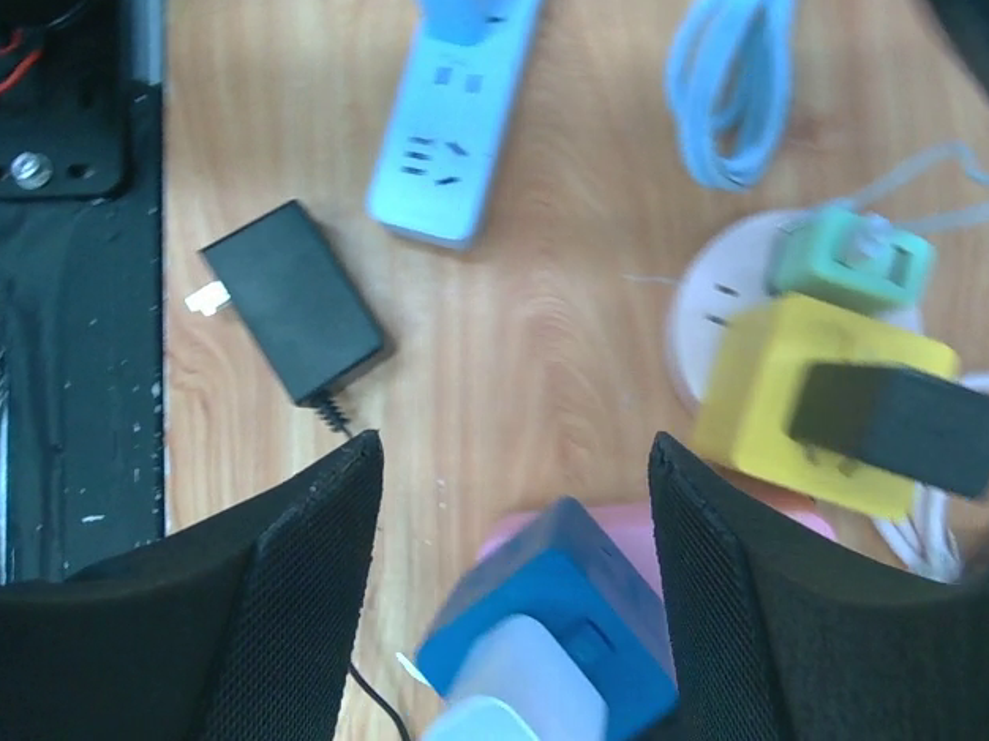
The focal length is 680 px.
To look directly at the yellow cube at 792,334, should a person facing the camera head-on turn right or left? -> left
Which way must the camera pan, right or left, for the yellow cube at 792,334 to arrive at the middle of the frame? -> right
